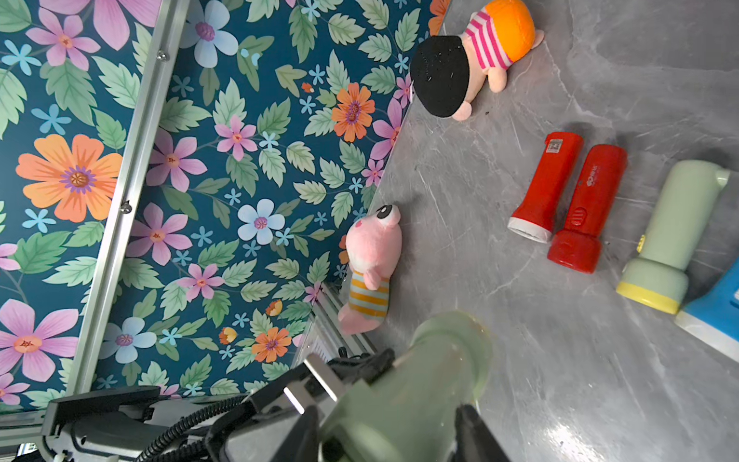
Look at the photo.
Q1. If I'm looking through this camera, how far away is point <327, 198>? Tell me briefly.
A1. Approximately 26.5 inches.

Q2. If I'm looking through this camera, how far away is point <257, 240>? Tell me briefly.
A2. Depth: 24.8 inches.

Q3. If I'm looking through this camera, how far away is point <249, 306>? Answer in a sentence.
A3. The depth is 26.3 inches.

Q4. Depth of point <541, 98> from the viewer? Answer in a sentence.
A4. The camera is 16.3 inches from point <541, 98>.

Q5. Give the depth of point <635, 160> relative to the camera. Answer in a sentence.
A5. I'd estimate 12.6 inches.

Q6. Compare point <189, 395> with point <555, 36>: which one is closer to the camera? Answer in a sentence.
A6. Point <555, 36> is nearer.

